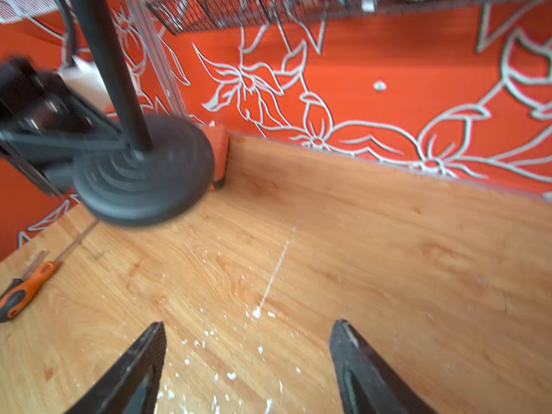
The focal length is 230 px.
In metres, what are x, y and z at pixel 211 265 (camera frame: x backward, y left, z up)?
(-0.395, 0.114, -0.094)

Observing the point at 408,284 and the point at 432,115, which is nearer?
the point at 408,284

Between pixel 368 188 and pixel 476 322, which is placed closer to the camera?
pixel 476 322

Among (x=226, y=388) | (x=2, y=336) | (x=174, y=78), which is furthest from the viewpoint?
(x=174, y=78)

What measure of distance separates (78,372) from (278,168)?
1.578 ft

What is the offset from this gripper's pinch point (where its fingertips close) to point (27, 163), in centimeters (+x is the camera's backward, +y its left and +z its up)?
(-7.8, 20.2, 8.4)

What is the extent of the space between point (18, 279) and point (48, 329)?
0.145 metres

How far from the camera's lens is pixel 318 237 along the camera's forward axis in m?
0.408

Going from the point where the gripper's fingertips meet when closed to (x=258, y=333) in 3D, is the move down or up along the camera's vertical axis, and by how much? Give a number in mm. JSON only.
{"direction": "down", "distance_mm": 112}

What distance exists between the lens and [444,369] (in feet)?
0.919

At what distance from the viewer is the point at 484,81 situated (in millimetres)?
377

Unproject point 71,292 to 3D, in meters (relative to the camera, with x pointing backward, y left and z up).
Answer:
(-0.388, 0.377, -0.146)

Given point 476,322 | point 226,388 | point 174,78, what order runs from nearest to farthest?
1. point 226,388
2. point 476,322
3. point 174,78

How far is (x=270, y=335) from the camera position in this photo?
315 mm

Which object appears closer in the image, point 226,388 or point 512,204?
point 226,388

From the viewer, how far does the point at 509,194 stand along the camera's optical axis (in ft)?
1.385

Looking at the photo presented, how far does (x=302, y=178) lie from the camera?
50.9 centimetres

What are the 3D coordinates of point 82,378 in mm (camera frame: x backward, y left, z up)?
(-298, 270, -224)

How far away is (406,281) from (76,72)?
1.468 ft

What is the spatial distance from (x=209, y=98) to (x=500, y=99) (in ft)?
2.102

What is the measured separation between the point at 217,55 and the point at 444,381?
0.701 meters

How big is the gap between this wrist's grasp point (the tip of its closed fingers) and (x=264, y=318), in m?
0.254

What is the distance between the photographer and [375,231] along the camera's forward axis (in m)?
0.403

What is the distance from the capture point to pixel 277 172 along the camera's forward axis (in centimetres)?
53.4

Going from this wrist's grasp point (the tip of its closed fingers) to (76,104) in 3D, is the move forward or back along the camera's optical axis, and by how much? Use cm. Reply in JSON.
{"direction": "forward", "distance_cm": 8.5}

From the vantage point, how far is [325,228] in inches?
16.47

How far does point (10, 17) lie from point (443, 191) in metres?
0.835
